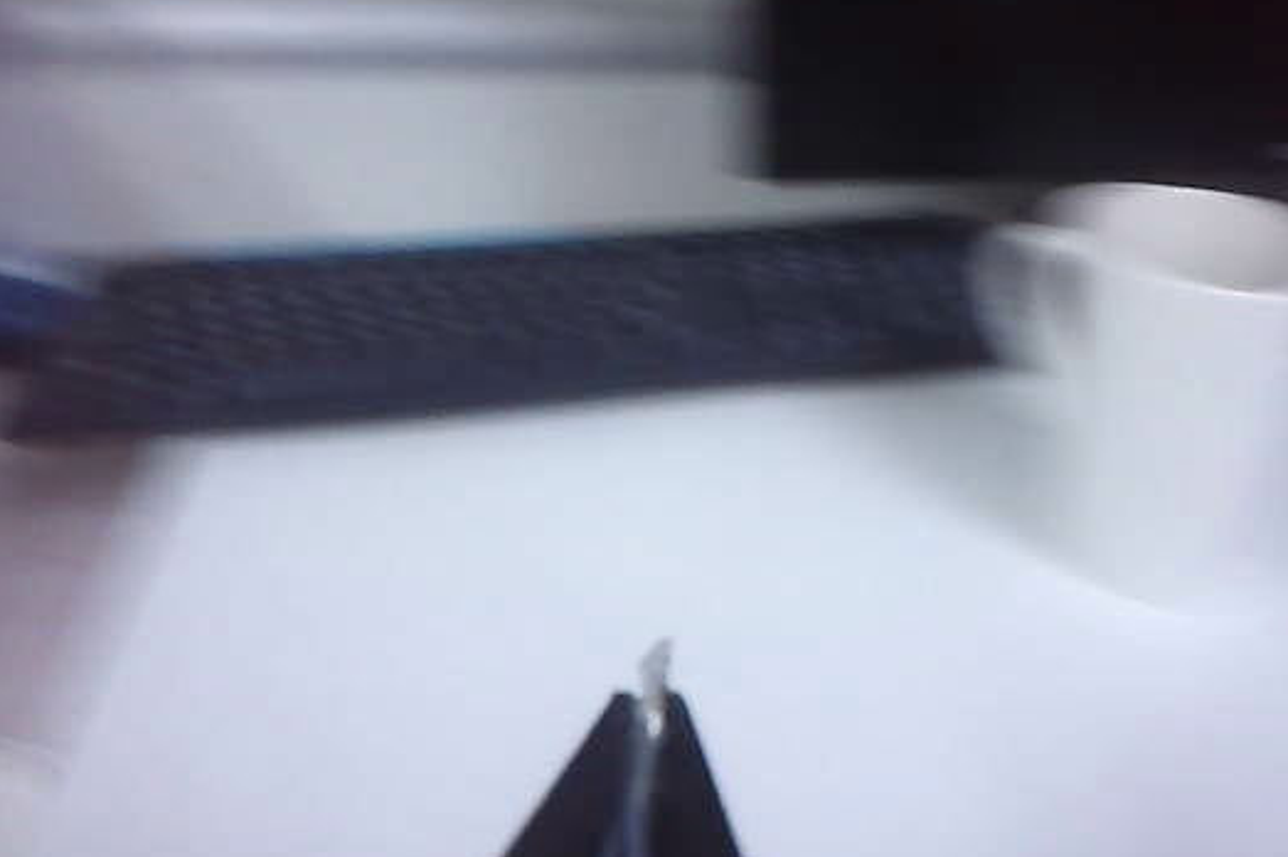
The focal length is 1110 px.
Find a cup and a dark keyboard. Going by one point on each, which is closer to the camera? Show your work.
Cup: pixel (1171, 306), depth: about 33.0 cm
Dark keyboard: pixel (343, 336), depth: about 47.1 cm
Depths: 33.0 < 47.1
Answer: cup
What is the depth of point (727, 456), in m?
0.44
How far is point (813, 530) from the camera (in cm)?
40.6
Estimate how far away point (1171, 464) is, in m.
0.35
